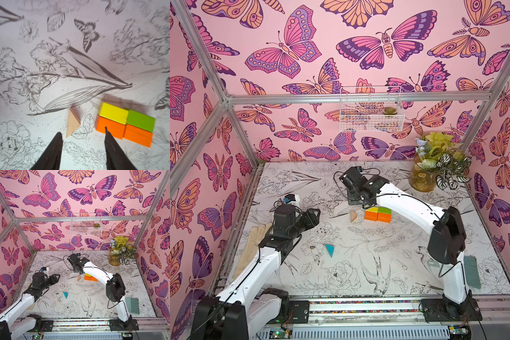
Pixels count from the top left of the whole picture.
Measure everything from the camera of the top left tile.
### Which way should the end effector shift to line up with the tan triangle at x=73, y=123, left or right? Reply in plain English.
To bring the tool in line with the tan triangle at x=73, y=123, nudge it left.

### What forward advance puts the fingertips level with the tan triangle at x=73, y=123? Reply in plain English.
To be level with the tan triangle at x=73, y=123, the gripper must still advance 9.7 cm.

